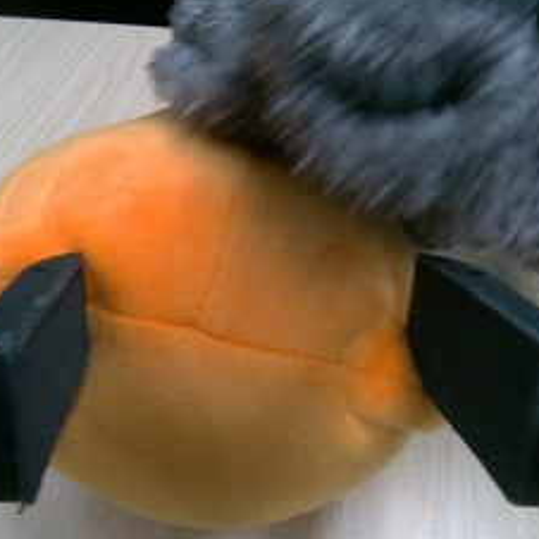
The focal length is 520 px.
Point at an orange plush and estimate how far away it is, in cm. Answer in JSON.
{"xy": [253, 401], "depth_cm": 9.1}
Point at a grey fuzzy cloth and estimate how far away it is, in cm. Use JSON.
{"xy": [456, 137], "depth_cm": 8.2}
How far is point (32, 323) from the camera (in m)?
0.070
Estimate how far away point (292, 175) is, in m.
0.091
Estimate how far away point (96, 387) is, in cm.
9.6
